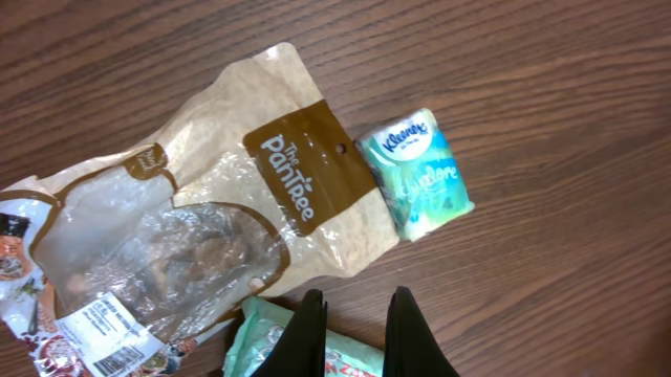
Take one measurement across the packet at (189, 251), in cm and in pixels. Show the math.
Physical span: about 12.0 cm
Opposite edges: (132, 147), (226, 318)
Span in pixels = sqrt((226 - 132)^2 + (318 - 147)^2) = 195 px
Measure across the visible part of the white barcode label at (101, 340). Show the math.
Physical span: about 3.5 cm
Opposite edges: (80, 356), (133, 318)
Span in pixels = sqrt((133 - 80)^2 + (356 - 318)^2) = 65 px
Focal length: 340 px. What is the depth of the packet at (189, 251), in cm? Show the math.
Distance from the camera = focal length * physical span / span in pixels = 340 * 12.0 / 195 = 20.9 cm
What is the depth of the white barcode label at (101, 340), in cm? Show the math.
Distance from the camera = focal length * physical span / span in pixels = 340 * 3.5 / 65 = 18.3 cm
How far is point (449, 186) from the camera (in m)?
0.212
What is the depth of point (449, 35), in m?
0.234
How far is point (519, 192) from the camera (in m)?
0.256
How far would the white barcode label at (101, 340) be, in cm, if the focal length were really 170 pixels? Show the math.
Distance from the camera = focal length * physical span / span in pixels = 170 * 3.5 / 65 = 9.2 cm
